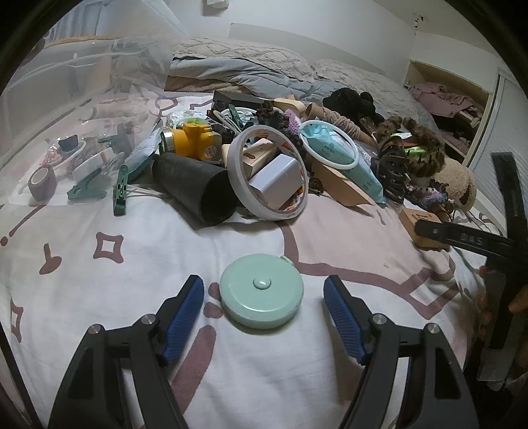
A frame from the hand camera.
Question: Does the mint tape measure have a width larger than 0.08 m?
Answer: no

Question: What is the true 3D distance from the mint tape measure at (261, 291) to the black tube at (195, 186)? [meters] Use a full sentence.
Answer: In the real scene, the mint tape measure and the black tube are separated by 0.089 m, point to point.

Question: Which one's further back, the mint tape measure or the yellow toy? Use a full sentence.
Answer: Of the mint tape measure and the yellow toy, the more remote from the camera is the yellow toy.

